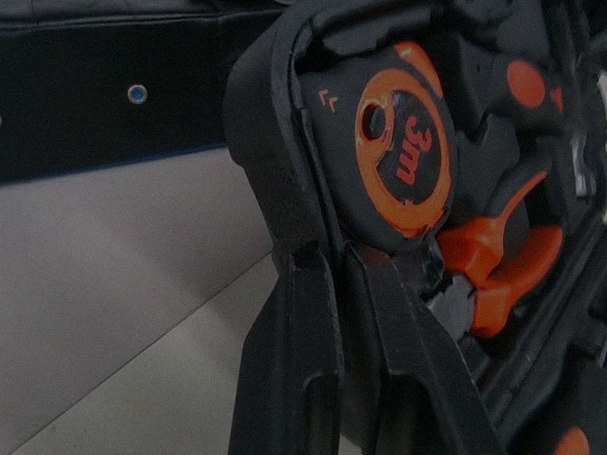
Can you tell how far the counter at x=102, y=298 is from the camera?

19.7 cm.

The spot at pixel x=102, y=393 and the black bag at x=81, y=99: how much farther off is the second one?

8.6 cm.

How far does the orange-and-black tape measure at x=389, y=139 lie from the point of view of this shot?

10.9 cm.

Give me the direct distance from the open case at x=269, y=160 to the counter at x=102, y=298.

14.2 cm.

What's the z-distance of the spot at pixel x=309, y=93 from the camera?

9.4 cm.

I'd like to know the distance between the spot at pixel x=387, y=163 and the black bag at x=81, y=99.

21.8 cm.

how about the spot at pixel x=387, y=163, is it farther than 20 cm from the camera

No.

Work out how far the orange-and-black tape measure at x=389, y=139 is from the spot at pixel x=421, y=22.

4.9 cm.

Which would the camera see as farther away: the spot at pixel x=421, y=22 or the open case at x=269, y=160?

The spot at pixel x=421, y=22.

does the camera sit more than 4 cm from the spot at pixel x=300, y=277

Yes.

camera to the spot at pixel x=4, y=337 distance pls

18.0 cm.

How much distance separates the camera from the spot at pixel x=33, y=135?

25.0 cm.

